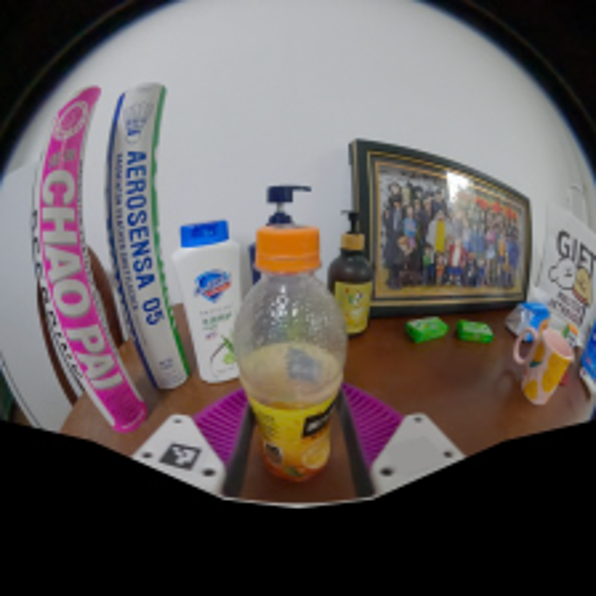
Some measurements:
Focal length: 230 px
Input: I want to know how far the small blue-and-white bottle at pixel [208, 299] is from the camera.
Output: 24.6 centimetres.
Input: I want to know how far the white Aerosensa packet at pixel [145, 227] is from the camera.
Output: 19.9 centimetres.
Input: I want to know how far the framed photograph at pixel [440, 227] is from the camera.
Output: 41.3 centimetres.
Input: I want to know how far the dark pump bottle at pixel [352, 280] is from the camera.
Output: 33.8 centimetres.
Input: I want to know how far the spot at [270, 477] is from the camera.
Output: 16.7 centimetres.
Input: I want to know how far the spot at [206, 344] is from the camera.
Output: 26.4 centimetres.
